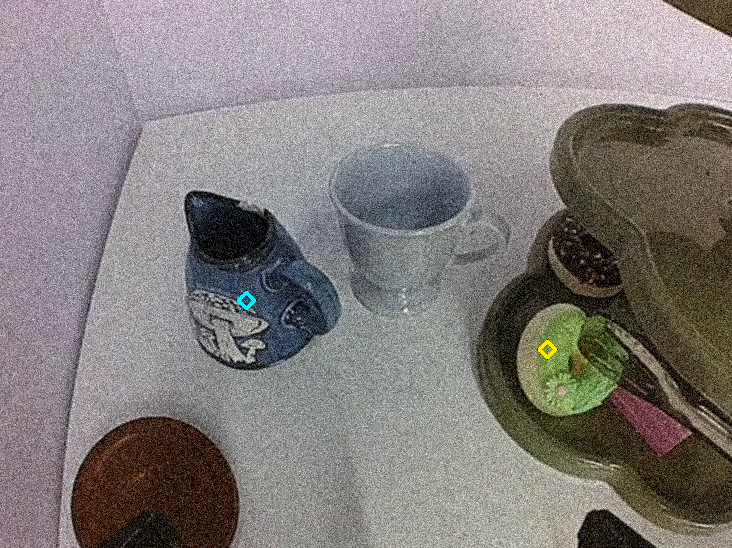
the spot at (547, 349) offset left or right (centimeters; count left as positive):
-9.5
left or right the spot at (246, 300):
left
